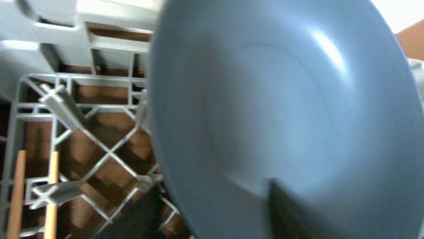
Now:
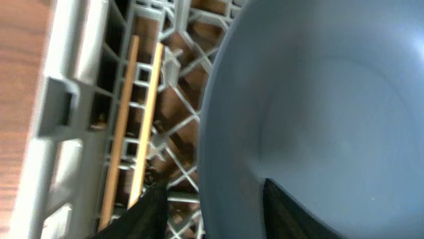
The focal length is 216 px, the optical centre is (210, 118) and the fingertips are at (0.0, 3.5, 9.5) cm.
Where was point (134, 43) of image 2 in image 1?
[21, 157]
